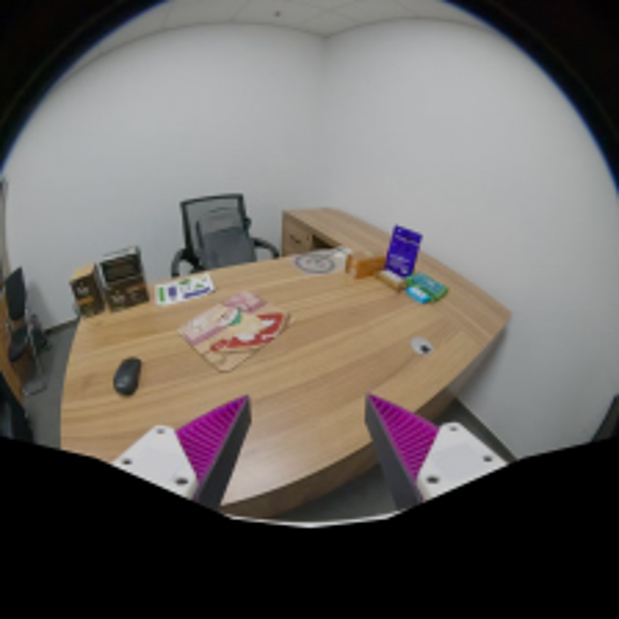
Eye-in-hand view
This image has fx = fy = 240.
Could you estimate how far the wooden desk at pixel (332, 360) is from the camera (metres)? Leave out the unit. 0.543
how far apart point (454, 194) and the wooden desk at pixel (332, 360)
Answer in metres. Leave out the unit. 1.131
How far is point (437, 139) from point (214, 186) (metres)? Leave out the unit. 1.566
